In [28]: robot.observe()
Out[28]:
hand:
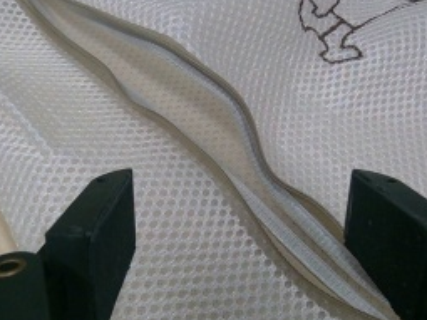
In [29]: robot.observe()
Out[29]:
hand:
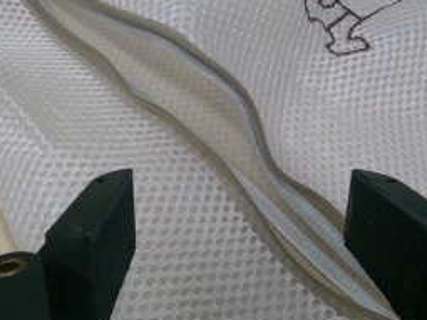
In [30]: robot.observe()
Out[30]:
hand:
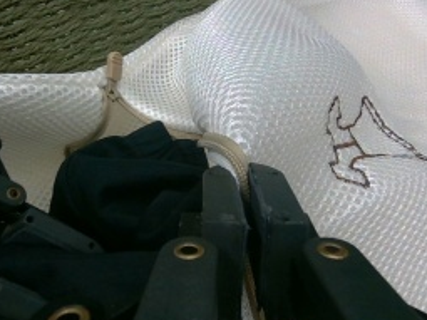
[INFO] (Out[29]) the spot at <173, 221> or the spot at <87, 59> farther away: The spot at <87, 59>.
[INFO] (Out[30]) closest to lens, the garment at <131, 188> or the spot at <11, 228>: The spot at <11, 228>.
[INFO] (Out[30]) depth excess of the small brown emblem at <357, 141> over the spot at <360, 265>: 127mm.
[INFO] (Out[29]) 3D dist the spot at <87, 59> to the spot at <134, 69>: 25mm.
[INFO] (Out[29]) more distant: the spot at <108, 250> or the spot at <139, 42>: The spot at <139, 42>.
